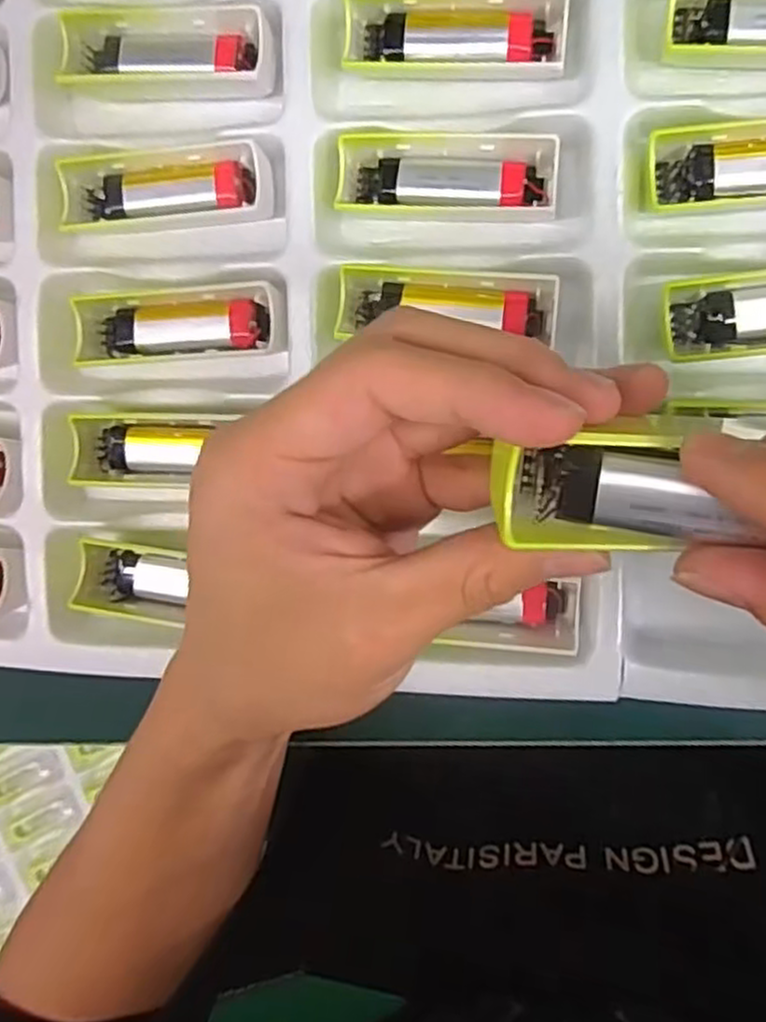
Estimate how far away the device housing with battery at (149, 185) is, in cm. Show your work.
Edges: (60, 193), (260, 178)
Actual size ~ 7.8 cm
Size in the image = sqrt((260 - 60)**2 + (193 - 178)**2) = 201 px
Focal length ~ 740 px
Distance from the camera = focal length * actual size / size in the image = 740 * 7.8 / 201 = 28.7 cm
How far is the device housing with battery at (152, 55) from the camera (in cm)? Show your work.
Edges: (61, 58), (274, 48)
Actual size ~ 8.2 cm
Size in the image = sqrt((274 - 61)**2 + (58 - 48)**2) = 213 px
Distance from the camera = focal length * actual size / size in the image = 740 * 8.2 / 213 = 28.5 cm
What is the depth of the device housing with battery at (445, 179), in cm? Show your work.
Edges: (337, 170), (555, 176)
Actual size ~ 8.1 cm
Size in the image = sqrt((555 - 337)**2 + (176 - 170)**2) = 218 px
Distance from the camera = focal length * actual size / size in the image = 740 * 8.1 / 218 = 27.5 cm
